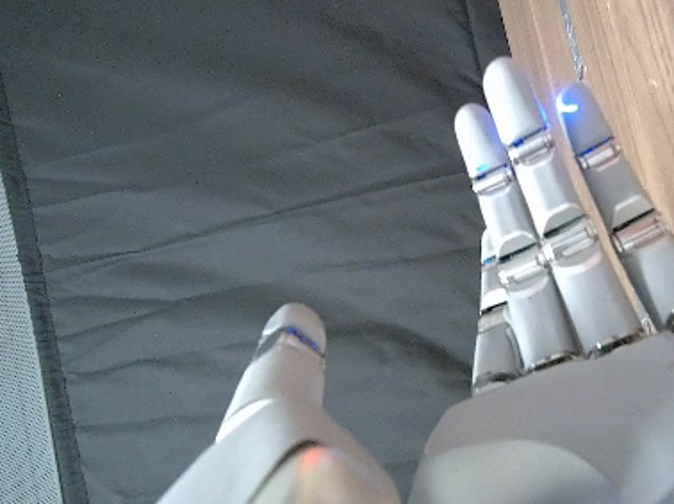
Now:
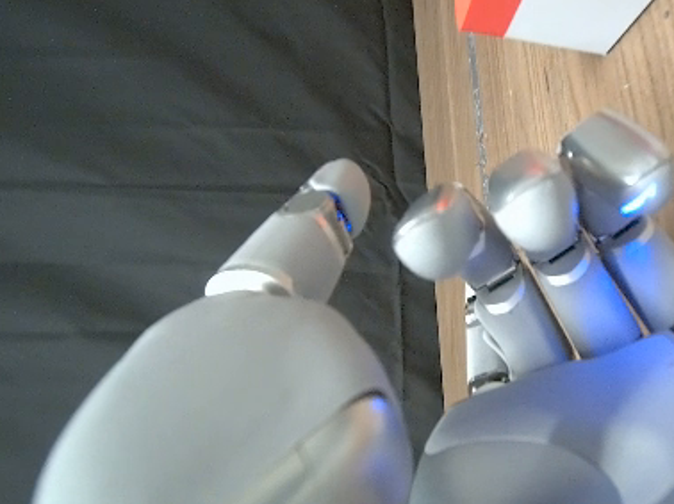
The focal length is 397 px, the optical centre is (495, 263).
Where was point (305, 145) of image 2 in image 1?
[407, 131]
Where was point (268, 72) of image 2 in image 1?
[363, 69]
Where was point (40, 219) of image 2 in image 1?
[232, 253]
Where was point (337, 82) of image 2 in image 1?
[425, 57]
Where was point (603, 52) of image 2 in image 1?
out of view
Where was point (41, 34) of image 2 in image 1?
[197, 100]
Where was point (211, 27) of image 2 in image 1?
[309, 43]
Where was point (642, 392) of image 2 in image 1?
moved
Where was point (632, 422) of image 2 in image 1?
moved
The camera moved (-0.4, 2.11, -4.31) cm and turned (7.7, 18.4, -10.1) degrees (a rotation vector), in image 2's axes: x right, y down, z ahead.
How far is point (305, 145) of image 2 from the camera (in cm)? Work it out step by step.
In image 1: (407, 131)
Lens distortion: small, but non-square pixels can throw off triangulation
Depth by eye ≈ 60.9 cm
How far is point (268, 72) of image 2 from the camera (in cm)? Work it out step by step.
In image 1: (363, 69)
Lens distortion: small, but non-square pixels can throw off triangulation
Depth by eye ≈ 60.7 cm
